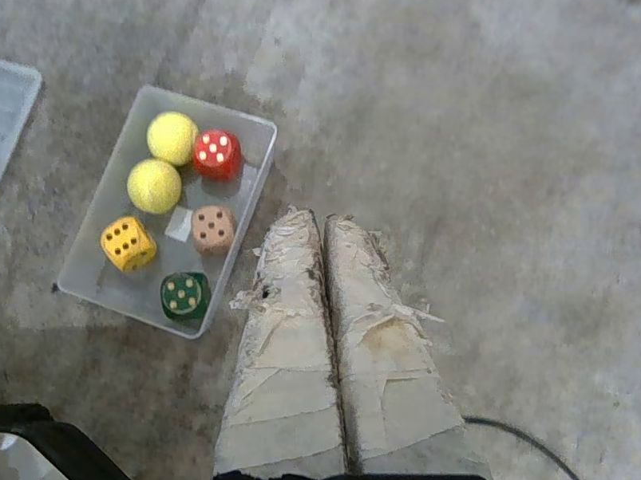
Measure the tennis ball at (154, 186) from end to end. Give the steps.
Physical size ~ 6.6 cm
Edge pixels: (127, 181), (180, 191)
Apparent size = sqrt((180 - 127)**2 + (191 - 181)**2) = 54 px
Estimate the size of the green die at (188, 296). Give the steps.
Physical size ~ 5.7 cm
Edge pixels: (160, 296), (210, 296)
Apparent size = 210 - 160 = 50 px
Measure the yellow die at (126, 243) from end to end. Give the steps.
Physical size ~ 6.3 cm
Edge pixels: (112, 222), (142, 266)
Apparent size = sqrt((142 - 112)**2 + (266 - 222)**2) = 53 px
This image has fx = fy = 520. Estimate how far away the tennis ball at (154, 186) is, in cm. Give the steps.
Distance = focal length * physical size / apparent size = 520 * 6.6 / 54 = 63.6 cm
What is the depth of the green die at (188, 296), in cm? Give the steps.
Distance = focal length * physical size / apparent size = 520 * 5.7 / 50 = 59.3 cm
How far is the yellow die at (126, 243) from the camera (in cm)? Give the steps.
Distance = focal length * physical size / apparent size = 520 * 6.3 / 53 = 61.8 cm
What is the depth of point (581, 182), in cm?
64.6
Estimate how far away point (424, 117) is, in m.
0.678
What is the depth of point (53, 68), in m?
0.732
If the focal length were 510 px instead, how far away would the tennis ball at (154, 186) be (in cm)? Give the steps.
Distance = focal length * physical size / apparent size = 510 * 6.6 / 54 = 62.3 cm
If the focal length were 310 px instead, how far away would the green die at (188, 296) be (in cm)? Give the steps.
Distance = focal length * physical size / apparent size = 310 * 5.7 / 50 = 35.3 cm
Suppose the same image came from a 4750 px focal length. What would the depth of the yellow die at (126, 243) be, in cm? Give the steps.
Distance = focal length * physical size / apparent size = 4750 * 6.3 / 53 = 564.6 cm
